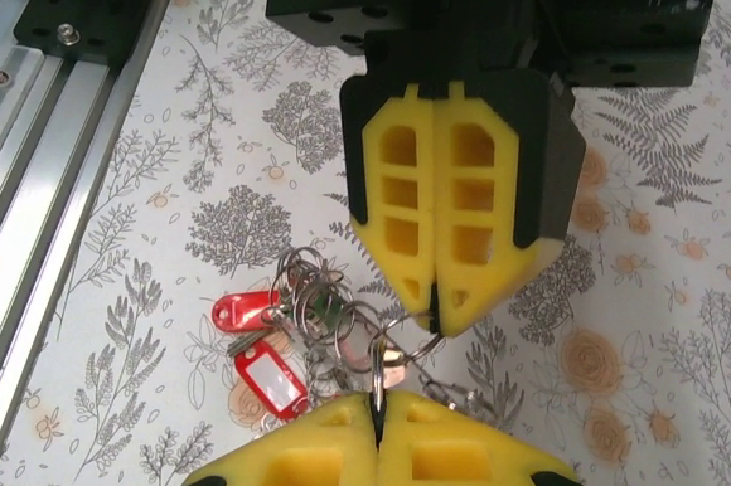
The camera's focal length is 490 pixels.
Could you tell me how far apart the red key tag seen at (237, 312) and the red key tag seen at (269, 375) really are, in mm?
38 mm

